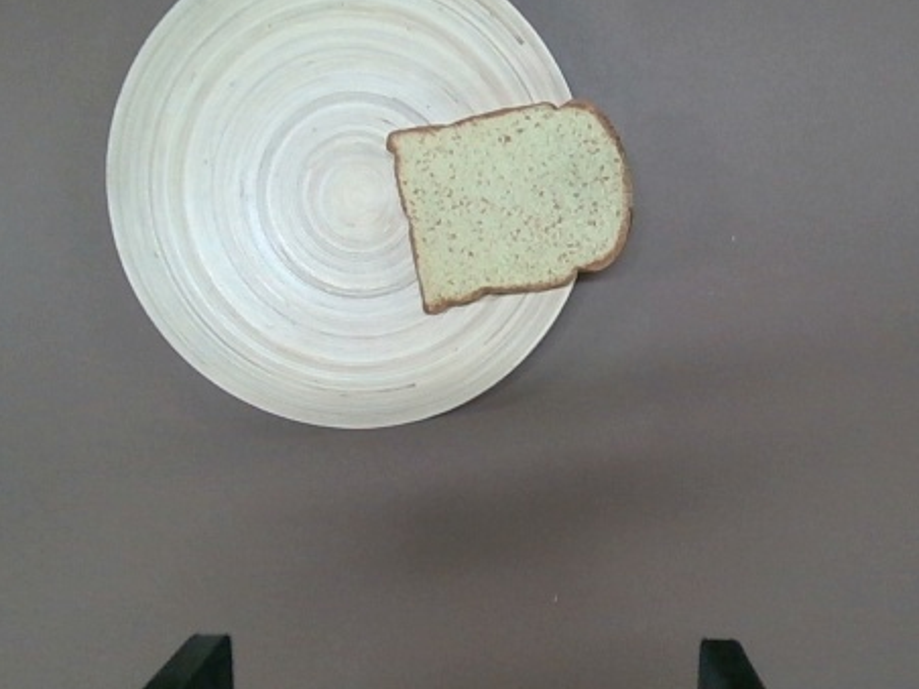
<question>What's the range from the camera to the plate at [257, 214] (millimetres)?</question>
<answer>Depth: 523mm.</answer>
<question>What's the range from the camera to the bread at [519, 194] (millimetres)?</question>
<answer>Depth: 485mm.</answer>
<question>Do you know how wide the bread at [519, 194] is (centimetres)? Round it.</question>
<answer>About 14cm, judging by the image.</answer>
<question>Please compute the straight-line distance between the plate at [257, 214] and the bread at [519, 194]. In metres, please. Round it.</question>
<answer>About 0.18m apart.</answer>
